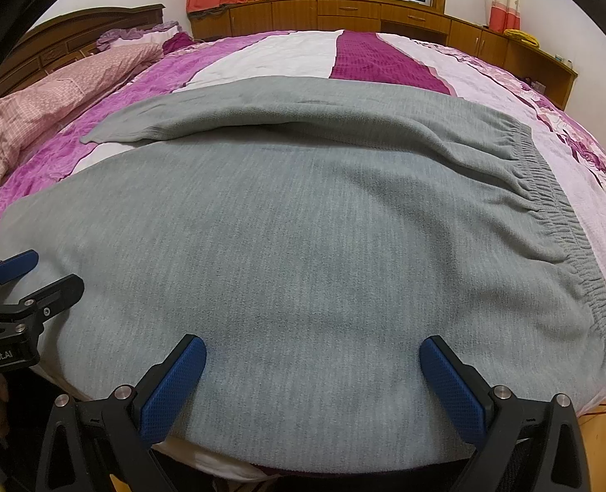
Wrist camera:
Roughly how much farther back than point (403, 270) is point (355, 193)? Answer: 0.022 m.
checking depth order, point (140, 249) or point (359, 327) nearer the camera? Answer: Point (359, 327).
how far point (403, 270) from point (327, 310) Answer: 0.038 m.
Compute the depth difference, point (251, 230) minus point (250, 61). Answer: -0.304 m.
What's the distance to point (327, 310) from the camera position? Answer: 0.097 m.
